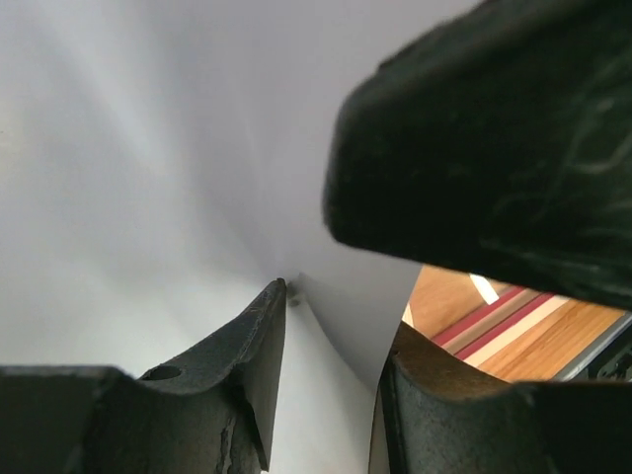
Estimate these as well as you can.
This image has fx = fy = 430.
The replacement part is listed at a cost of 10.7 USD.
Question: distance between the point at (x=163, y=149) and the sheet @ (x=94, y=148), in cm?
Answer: Around 1.9 centimeters, point to point.

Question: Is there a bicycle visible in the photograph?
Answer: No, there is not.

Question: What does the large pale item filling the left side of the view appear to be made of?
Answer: Thin fabric

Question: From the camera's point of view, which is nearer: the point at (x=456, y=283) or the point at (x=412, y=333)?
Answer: The point at (x=412, y=333) is in front.

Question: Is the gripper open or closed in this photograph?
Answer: The gripper appears to be partly open, with a gap between its two fingers.

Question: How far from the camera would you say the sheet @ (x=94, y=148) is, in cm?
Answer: Close to 12.5 centimeters.

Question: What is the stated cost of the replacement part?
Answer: The stated cost of the replacement part is 10.7 USD.

